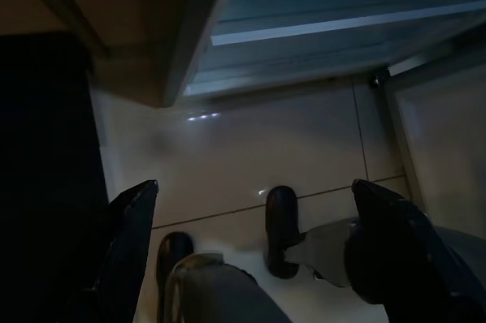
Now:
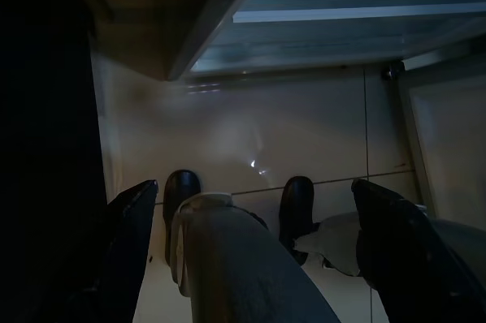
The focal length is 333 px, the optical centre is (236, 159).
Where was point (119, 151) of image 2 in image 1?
[122, 179]
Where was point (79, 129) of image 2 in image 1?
[82, 161]
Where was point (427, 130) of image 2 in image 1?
[420, 131]
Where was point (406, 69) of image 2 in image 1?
[392, 75]
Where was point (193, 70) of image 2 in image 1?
[185, 95]
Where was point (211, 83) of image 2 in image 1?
[205, 106]
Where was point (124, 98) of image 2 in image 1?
[124, 128]
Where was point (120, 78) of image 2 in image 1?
[118, 109]
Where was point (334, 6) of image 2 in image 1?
[308, 22]
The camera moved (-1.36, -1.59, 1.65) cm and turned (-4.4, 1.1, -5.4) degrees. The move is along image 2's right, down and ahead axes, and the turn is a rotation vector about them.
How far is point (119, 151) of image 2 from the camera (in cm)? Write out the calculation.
Same point in image 1: (122, 179)
Lens distortion: small
Corrected for the turn = (122, 179) rotated by (4.4, -1.1, 5.4) degrees = (115, 142)
Parallax in y = 142 - 151 = -9 px, too small to triangulate
Depth ≈ 60.4 cm
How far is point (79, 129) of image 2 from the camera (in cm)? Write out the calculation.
Same point in image 1: (82, 161)
Lens distortion: small
Corrected for the turn = (82, 161) rotated by (4.4, -1.1, 5.4) degrees = (75, 120)
Parallax in y = 120 - 129 = -9 px, too small to triangulate
Depth ≈ 58.1 cm
